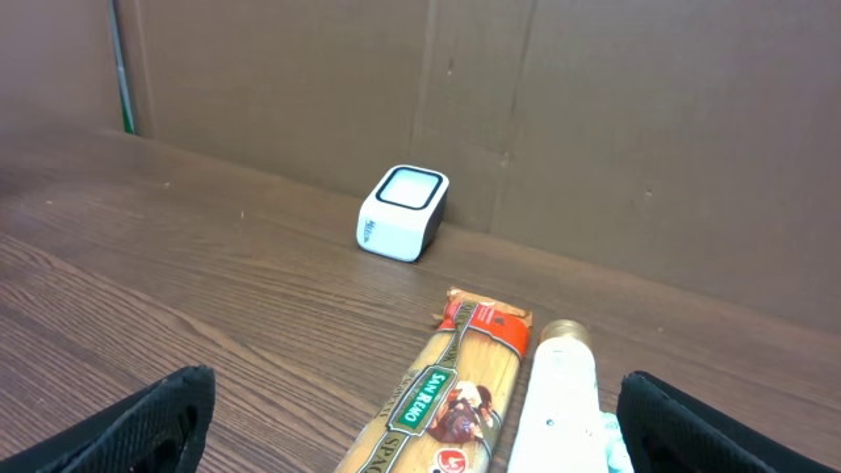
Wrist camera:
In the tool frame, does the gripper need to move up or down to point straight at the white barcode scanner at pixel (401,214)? Down
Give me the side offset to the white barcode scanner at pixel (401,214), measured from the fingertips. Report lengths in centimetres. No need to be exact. Left: 2 cm
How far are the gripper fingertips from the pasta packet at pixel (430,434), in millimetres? Approximately 194 mm
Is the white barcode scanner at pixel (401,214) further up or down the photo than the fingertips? Up
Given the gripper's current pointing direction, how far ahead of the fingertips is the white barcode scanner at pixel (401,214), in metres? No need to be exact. Approximately 0.42 m
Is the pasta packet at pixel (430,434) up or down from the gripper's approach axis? Down
